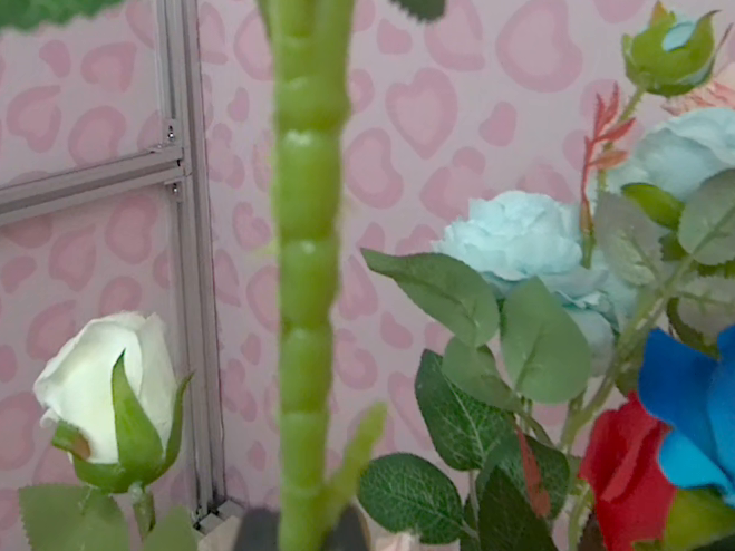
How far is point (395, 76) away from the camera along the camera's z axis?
0.678m

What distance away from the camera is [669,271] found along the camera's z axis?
0.841 feet

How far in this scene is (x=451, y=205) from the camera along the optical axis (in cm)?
68.1

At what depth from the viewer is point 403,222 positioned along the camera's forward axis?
0.715m

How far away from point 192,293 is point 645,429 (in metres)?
0.718

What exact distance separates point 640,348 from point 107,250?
2.164 ft

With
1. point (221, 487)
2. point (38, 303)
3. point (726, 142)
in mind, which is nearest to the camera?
point (726, 142)

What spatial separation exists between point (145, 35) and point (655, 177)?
65.4 centimetres

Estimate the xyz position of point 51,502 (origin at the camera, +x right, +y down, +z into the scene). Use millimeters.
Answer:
(-117, 76, 284)

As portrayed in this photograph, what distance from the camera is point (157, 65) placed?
798 millimetres

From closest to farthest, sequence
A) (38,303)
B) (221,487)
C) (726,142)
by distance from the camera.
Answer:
(726,142)
(38,303)
(221,487)

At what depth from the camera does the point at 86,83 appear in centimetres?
73.1

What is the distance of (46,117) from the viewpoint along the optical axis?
70.5cm

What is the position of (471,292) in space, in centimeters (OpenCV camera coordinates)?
(3.3, 0.3, 25.9)

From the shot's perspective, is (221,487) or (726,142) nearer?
(726,142)

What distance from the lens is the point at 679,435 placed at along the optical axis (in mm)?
180

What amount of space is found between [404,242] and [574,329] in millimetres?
487

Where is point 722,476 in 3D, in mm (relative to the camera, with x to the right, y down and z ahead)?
(72, 37, 174)

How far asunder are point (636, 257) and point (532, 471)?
71 millimetres

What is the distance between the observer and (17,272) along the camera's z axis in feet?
2.360

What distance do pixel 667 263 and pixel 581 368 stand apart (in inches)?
1.85

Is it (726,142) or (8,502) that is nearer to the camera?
(726,142)
